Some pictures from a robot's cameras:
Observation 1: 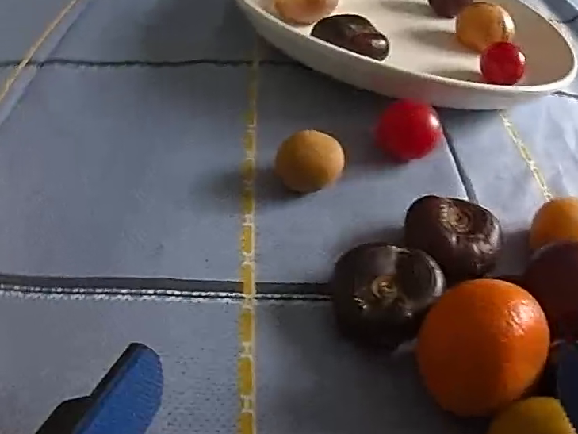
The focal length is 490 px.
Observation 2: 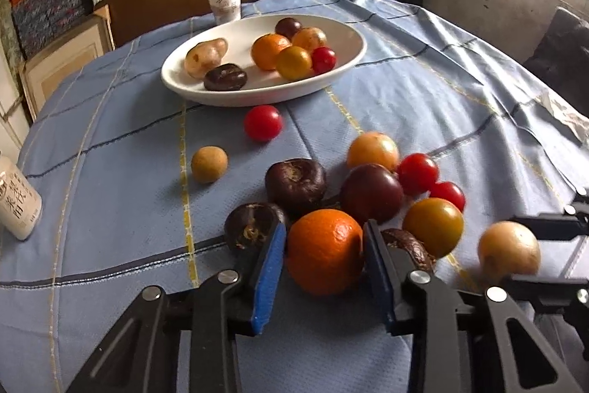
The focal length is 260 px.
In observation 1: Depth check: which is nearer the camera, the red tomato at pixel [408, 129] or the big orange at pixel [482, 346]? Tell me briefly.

The big orange is the nearer one.

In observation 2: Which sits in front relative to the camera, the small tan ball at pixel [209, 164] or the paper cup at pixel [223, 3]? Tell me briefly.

I'd say the small tan ball.

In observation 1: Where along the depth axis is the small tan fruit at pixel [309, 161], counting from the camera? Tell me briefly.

Maybe 20.6 cm.

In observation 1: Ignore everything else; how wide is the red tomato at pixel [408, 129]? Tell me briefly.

Just about 3.3 cm.

